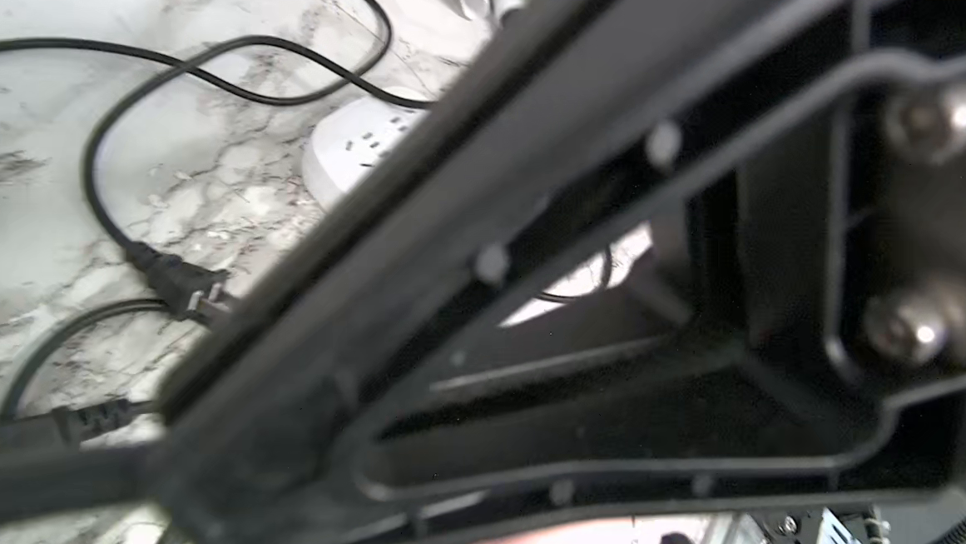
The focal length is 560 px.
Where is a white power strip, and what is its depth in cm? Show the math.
Pixel: (365, 127)
Endpoints: (306, 185), (387, 104)
Size in pixels = √((387 − 306)² + (185 − 104)²) = 115 px
Real size ≈ 6.6 cm
Depth = focal length × real size / size in pixels = 560 × 6.6 / 115 = 32.1 cm
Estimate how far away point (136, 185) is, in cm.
26.7
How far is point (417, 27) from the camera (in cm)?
43.3
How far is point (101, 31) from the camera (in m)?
0.290
